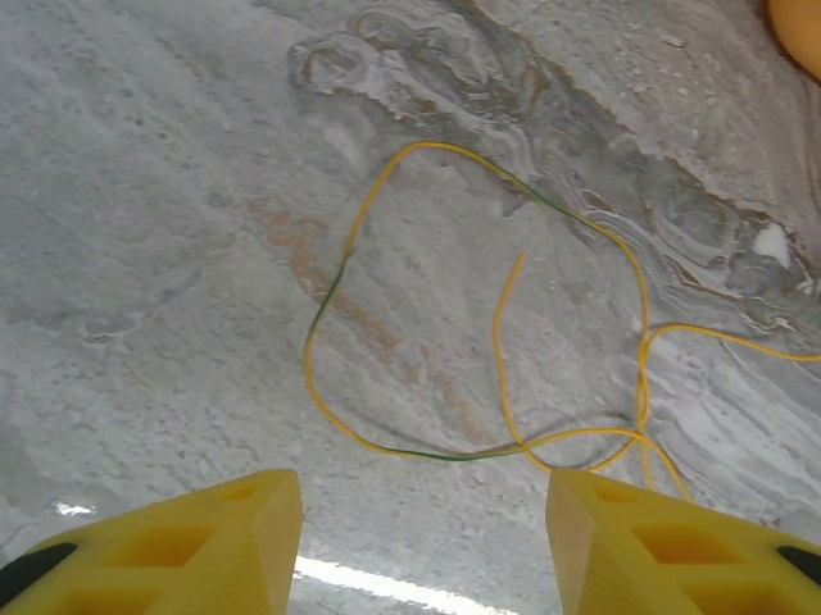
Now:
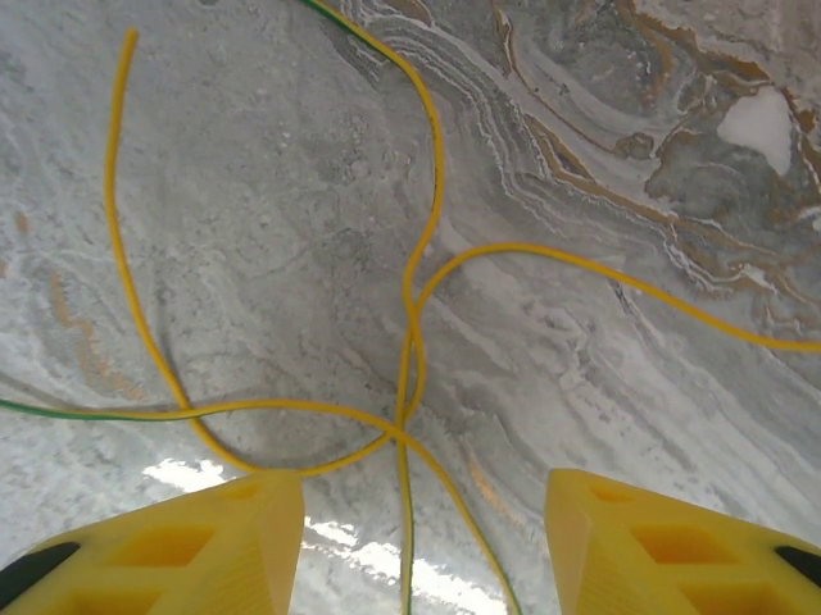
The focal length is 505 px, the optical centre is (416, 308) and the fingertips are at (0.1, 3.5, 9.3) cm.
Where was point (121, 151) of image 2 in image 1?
[472, 303]
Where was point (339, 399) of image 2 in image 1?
[595, 425]
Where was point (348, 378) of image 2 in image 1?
[598, 412]
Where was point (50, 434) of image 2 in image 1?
[449, 473]
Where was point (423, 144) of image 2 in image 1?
[619, 277]
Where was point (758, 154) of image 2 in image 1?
[774, 258]
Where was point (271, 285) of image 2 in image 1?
[554, 366]
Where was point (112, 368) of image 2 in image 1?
[478, 428]
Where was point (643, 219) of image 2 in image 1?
[726, 301]
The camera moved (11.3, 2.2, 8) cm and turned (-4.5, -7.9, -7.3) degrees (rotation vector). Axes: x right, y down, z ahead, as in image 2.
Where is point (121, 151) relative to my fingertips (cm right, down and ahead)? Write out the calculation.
Match in image 1: (472, 303)
Lens distortion: small
Without the rotation = (472, 303) rotated by (4.5, 7.9, 7.3) degrees = (547, 275)
Parallax in x = 547 − 121 = 426 px
Pixels from centre = 547 − 416 = 131 px
Depth = (focal length × move right − pixels from centre × move ahead) ÷ parallax = (505 × 11.3 − 131 × 8) ÷ 426 = (5706.5 − 1048) ÷ 426 = 4658.5 ÷ 426 = 10.9 cm
Right of the camera = (x − centre x) × depth ÷ focal length = (121 − 416) × 10.9 ÷ 505 = -6.4 cm
Down from the camera = (y − centre y) × depth ÷ focal length = (151 − 308) × 10.9 ÷ 505 = -3.4 cm
From the fingertips = (right, down, depth) − fingertips = (-6.4, -3.4, 10.9) − (0.1, 3.5, 9.3) = (-6.5, -6.9, 1.6) cm
Would the fingertips close on that exact spot? no
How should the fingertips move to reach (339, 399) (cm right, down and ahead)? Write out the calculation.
Match in image 1: (595, 425)
Lens distortion: small
Without the rotation = (595, 425) rotated by (4.5, 7.9, 7.3) degrees = (659, 417)
Parallax in x = 659 − 339 = 320 px
Pixels from centre = 659 − 416 = 243 px
Depth = (focal length × move right − pixels from centre × move ahead) ÷ parallax = (505 × 11.3 − 243 × 8) ÷ 320 = (5706.5 − 1944) ÷ 320 = 3762.5 ÷ 320 = 11.8 cm
Right of the camera = (x − centre x) × depth ÷ focal length = (339 − 416) × 11.8 ÷ 505 = -1.8 cm
Down from the camera = (y − centre y) × depth ÷ focal length = (399 − 308) × 11.8 ÷ 505 = 2.1 cm
From the fingertips = (right, down, depth) − fingertips = (-1.8, 2.1, 11.8) − (0.1, 3.5, 9.3) = (-1.9, -1.4, 2.5) cm
Would the fingertips close on that exact spot? no
